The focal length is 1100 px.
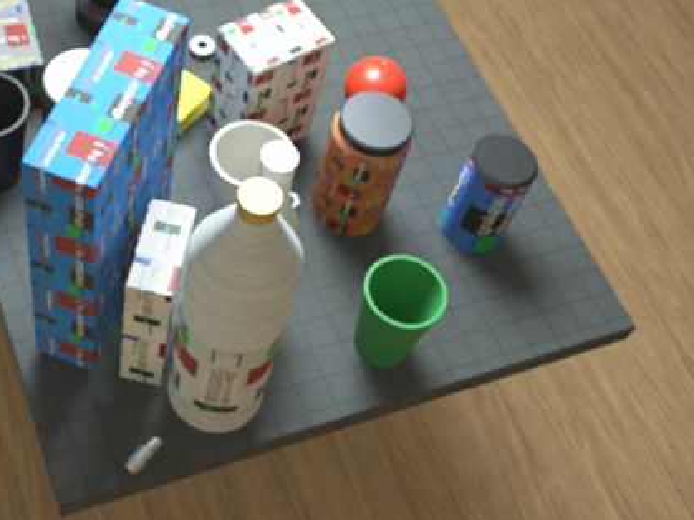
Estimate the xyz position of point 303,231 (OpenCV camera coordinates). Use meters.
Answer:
(-0.044, -0.030, 1.129)

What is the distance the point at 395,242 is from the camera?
1.144m

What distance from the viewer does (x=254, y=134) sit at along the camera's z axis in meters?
1.076

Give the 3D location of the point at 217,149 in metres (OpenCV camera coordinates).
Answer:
(-0.125, -0.107, 1.059)

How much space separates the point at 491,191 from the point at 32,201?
0.457 metres

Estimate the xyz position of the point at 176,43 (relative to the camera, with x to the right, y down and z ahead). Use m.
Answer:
(-0.133, -0.169, 0.849)

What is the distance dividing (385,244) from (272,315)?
334mm

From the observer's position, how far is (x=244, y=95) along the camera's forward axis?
106.8cm

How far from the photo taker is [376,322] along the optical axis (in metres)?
0.986

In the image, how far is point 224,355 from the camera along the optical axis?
865mm

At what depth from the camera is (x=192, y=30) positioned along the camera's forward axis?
124.7cm

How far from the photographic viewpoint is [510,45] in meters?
2.412

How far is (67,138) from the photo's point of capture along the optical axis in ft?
2.553

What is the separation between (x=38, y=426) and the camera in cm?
96.0
